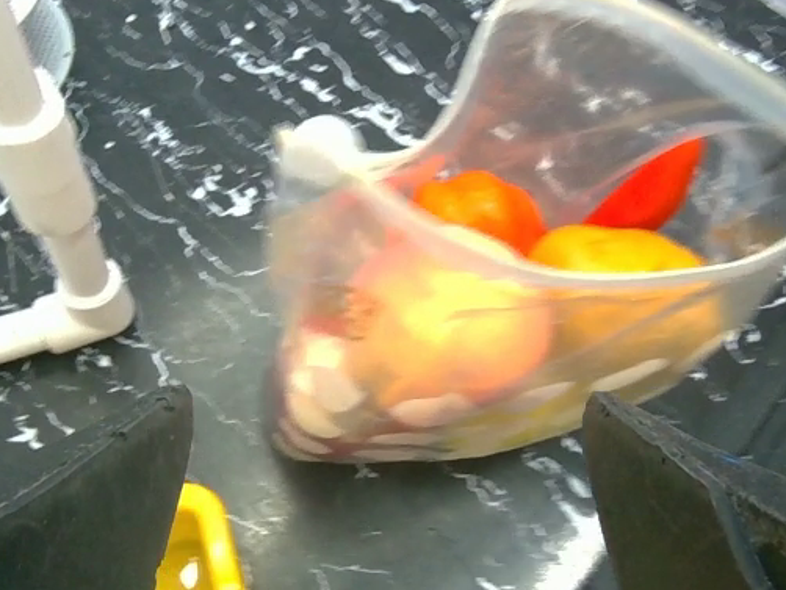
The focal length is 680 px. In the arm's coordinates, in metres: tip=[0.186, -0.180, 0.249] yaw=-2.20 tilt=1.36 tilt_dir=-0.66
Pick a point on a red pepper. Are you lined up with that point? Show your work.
Red pepper: at (639, 205)
Spot straight below the gripper: (323, 562)
Offset right in the image ≈ 0.117 m
Offset up in the image ≈ 0.122 m
Image right, in the arm's axes = (cos(yaw), sin(yaw)) = (cos(-2.20), sin(-2.20)) = (-0.589, -0.808)
Image up, in the arm's axes = (-sin(yaw), cos(yaw)) = (0.808, -0.589)
Move = offset right × image right + offset up × image up = 0.117 × (-0.589, -0.808) + 0.122 × (0.808, -0.589) = (0.030, -0.166) m
Target = tip + move = (0.186, -0.180) + (0.030, -0.166) = (0.216, -0.346) m
Distance to move = √(0.030² + (-0.166)²) = 0.169 m
Lined up (within 0.02 m)? 0.169 ≥ 0.02, so no
